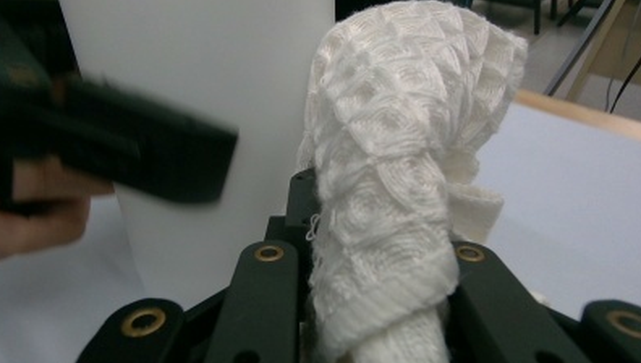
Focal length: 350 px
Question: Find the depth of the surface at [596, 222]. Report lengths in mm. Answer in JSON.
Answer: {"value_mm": 245}

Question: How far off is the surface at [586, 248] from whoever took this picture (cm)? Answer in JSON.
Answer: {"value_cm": 22.8}

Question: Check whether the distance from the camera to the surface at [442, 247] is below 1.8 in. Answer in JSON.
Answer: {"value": false}

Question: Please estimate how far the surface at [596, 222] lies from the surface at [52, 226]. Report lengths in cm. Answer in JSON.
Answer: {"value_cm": 32.1}

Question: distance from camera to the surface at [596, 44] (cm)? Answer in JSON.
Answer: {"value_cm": 127.9}

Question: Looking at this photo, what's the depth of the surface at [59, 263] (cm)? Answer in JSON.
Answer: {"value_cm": 21.8}

